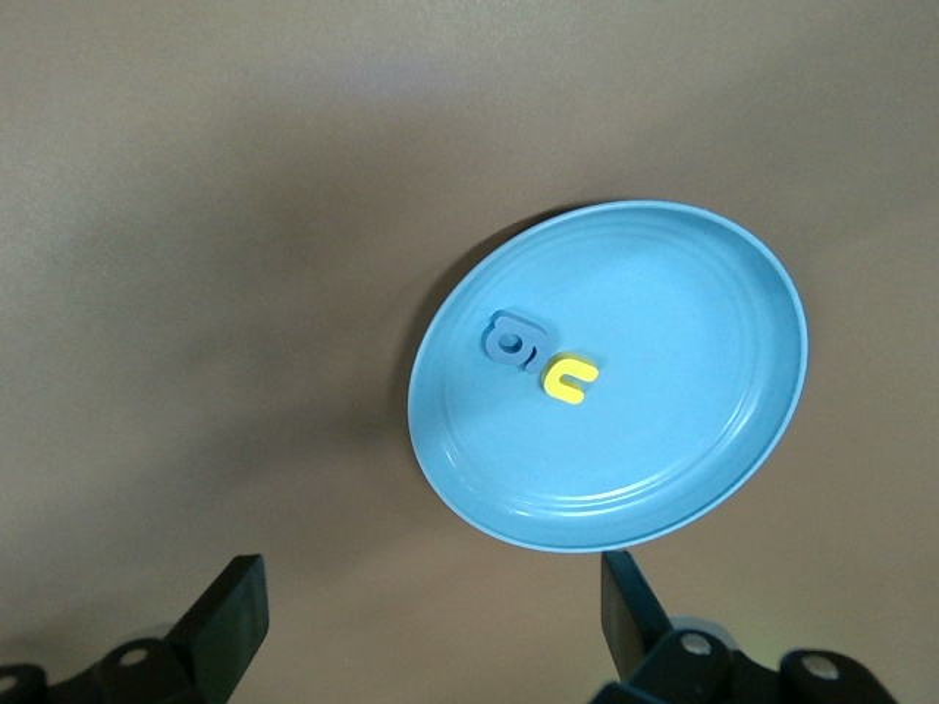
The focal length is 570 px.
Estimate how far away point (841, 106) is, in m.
0.246
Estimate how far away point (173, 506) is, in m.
0.310
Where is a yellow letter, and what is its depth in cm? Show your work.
Location: (571, 379)
Edge pixels: (557, 399), (578, 358)
Size in pixels = √((578 − 557)² + (399 − 358)²) = 46 px
True size ≈ 2.3 cm
Depth = focal length × true size / size in pixels = 570 × 2.3 / 46 = 28.5 cm
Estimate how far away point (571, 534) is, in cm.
32.3
